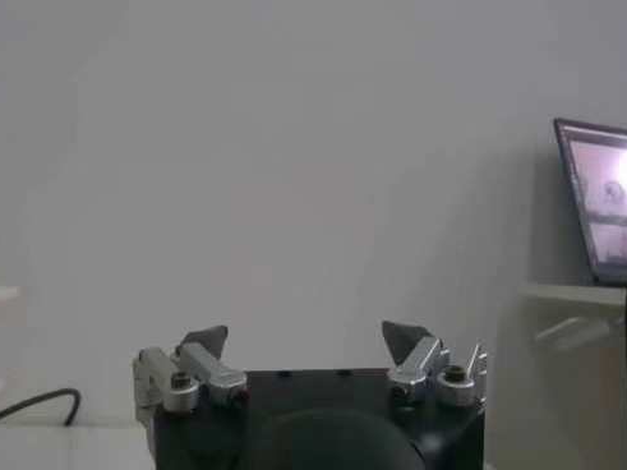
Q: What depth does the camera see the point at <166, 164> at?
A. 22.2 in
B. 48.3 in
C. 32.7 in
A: A. 22.2 in
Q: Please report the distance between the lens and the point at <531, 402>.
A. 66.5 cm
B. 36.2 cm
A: A. 66.5 cm
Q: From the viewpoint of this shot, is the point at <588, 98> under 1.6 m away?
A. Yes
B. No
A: A. Yes
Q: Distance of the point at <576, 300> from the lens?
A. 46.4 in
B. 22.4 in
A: B. 22.4 in
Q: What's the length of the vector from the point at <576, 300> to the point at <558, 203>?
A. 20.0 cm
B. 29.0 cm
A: A. 20.0 cm
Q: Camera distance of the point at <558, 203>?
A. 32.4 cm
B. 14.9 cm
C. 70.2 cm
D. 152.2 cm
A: C. 70.2 cm
